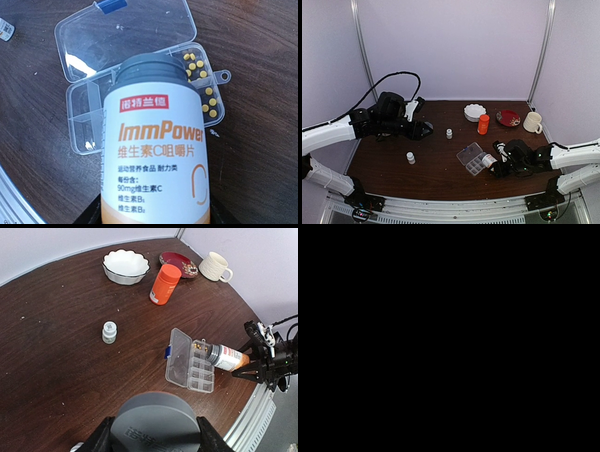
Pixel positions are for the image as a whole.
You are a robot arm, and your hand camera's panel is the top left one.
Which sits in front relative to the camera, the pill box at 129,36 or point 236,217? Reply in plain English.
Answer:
Looks like point 236,217.
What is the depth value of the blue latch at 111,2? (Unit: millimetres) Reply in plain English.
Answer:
It's roughly 140mm from the lens.
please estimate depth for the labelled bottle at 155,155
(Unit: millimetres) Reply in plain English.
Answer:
Approximately 61mm.
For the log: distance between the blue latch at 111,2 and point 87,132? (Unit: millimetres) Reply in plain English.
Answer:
Somewhere around 121mm.
